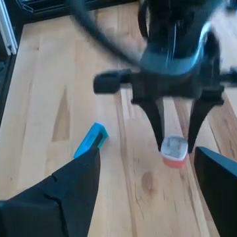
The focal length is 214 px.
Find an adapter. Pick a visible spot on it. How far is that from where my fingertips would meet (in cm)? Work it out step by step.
Where the fingertips would meet: pixel (152, 155), depth ≈ 10.9 cm
Adapter: pixel (173, 151), depth ≈ 25.0 cm
Ahead = object depth - fingertip depth = 25.0 - 10.9 = 14.1 cm
Right of the fingertips ≈ 3.8 cm
Down from the fingertips ≈ 1.9 cm
Total distance = sqrt(ahead^2 + right^2 + down^2) = sqrt(14.1^2 + 3.8^2 + 1.9^2) = 14.7 cm
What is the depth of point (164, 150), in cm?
25.4
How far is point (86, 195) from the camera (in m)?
0.08
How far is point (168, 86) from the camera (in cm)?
16.9
